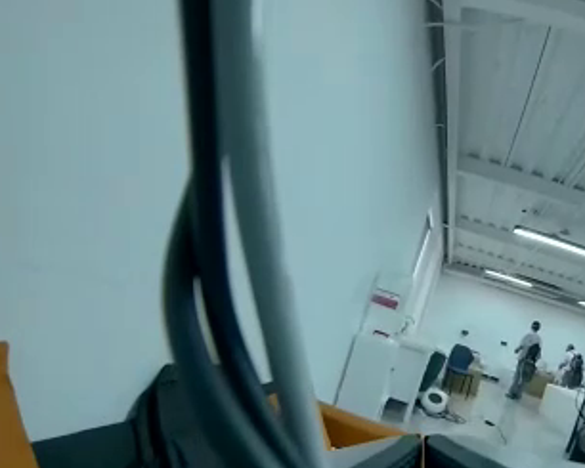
Q: So which is further, the backpack at pixel (176, 430) or pixel (494, 148)?
A: Pixel (494, 148).
Q: How far from the camera would you say pixel (532, 298) is?
A: 10.8 ft.
Q: What is the distance between the camera and pixel (532, 316)?
A: 10.5 ft.
Q: Work out how far the backpack at pixel (176, 430) is from pixel (494, 148).
A: 10.0 ft.
Q: For pixel (171, 191) and pixel (534, 249), which is farther from the camera?
A: Pixel (534, 249).
Q: Depth comparison between pixel (574, 361) and pixel (455, 125): which is farther?
A: Pixel (574, 361).
